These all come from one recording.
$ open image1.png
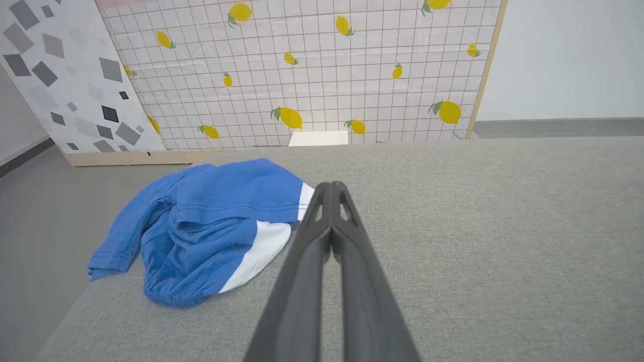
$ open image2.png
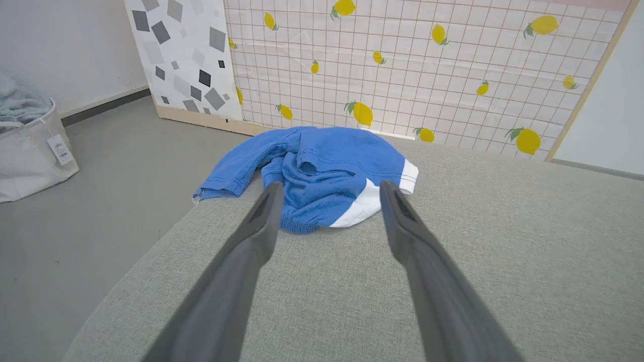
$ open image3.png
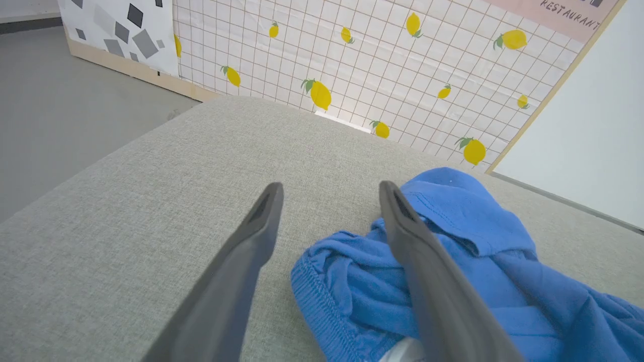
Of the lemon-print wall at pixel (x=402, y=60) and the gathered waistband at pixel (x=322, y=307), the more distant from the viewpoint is the lemon-print wall.
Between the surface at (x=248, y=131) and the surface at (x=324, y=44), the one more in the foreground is the surface at (x=248, y=131).
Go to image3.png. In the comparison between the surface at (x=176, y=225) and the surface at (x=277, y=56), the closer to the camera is the surface at (x=176, y=225).
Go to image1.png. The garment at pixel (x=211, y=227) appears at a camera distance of 26.5 cm.
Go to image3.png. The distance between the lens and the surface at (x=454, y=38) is 71.5 cm.
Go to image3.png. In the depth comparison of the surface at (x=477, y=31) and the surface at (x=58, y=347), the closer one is the surface at (x=58, y=347).
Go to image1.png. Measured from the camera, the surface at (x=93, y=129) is 104.2 cm away.
